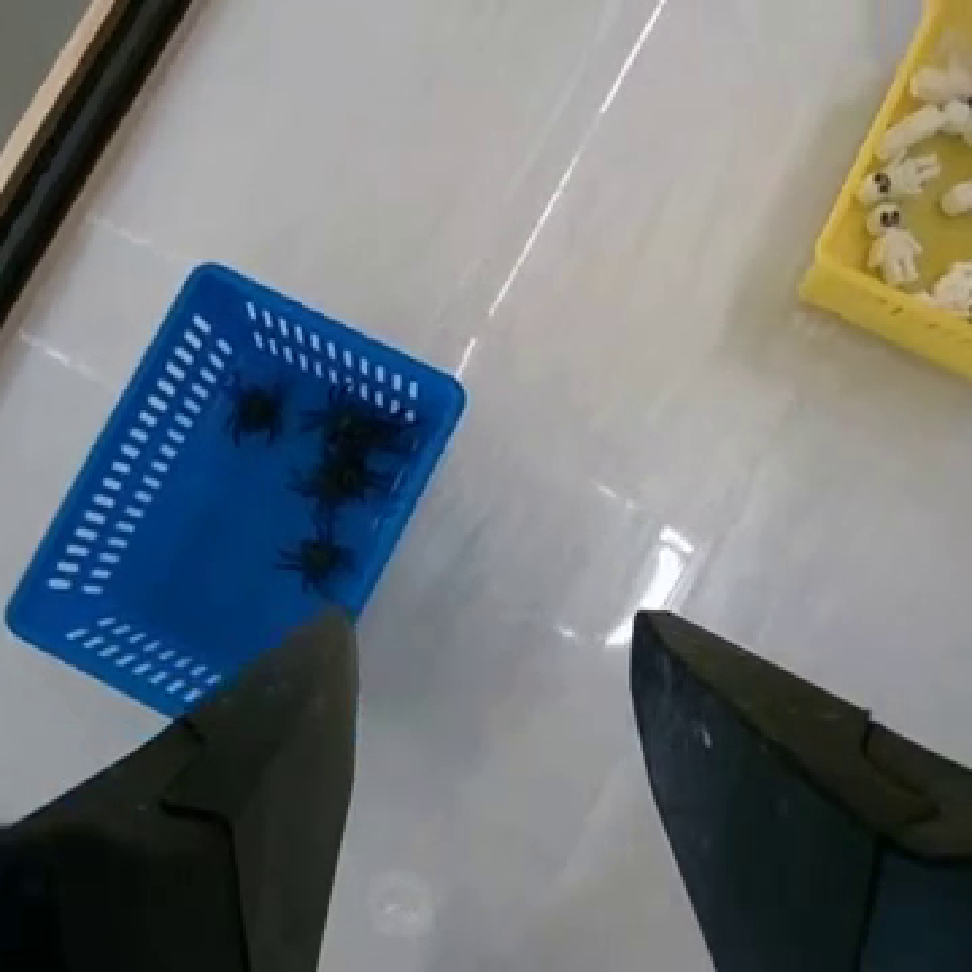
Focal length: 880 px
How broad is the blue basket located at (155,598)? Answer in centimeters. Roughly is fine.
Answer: 11
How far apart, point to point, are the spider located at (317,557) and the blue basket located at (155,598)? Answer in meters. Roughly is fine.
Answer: 0.07
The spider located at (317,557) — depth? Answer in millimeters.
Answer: 361
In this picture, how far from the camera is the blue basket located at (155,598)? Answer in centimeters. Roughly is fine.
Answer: 36
